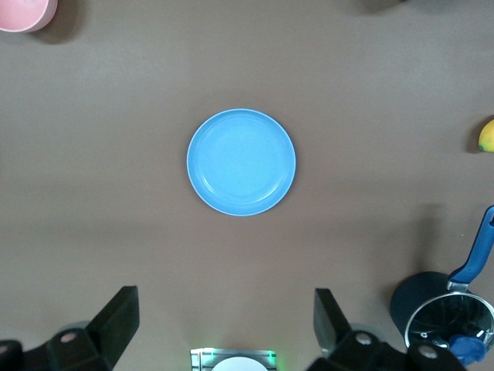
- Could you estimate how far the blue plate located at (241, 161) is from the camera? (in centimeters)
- 56.7 centimeters
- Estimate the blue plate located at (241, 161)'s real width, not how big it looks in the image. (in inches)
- 8.0 inches
